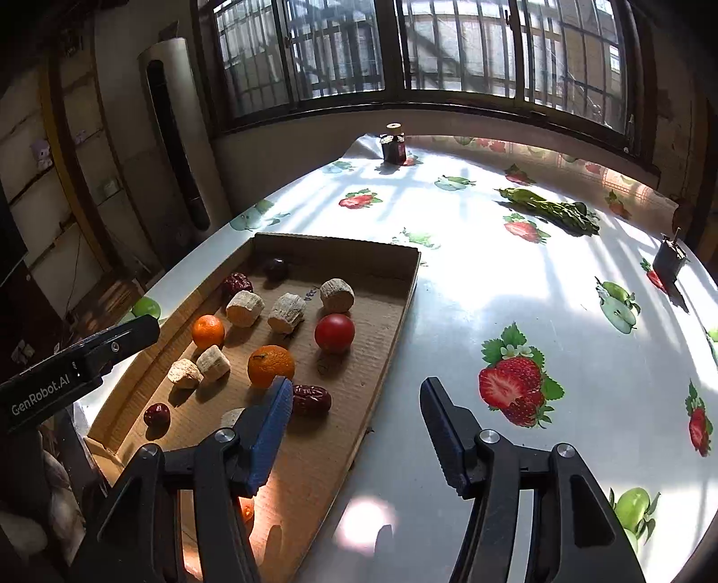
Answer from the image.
**Question:** Estimate the width of the red tomato at (332, 332): is it below 5 cm? Answer yes or no.
**Answer:** yes

**Question:** For the red tomato at (332, 332) to reach the shallow cardboard tray at (315, 456), which vertical direction in the image does it need to move?
**Answer:** down

**Question:** where is the date at (313, 402) relative to the shallow cardboard tray at (315, 456) in camera left/right, up/down, forward/back terms? (in centimetres) Roughly is fine.
**Answer:** left by 0, up by 3, forward by 1

